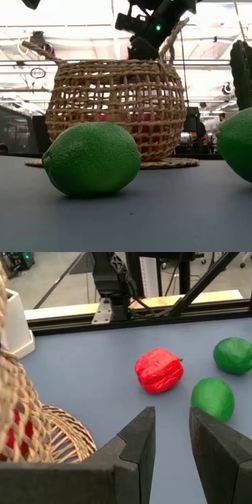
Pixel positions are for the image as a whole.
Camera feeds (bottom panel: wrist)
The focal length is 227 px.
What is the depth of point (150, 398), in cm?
42.8
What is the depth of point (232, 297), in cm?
70.0
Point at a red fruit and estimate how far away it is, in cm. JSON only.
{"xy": [159, 369], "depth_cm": 40.1}
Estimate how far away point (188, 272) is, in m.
1.623
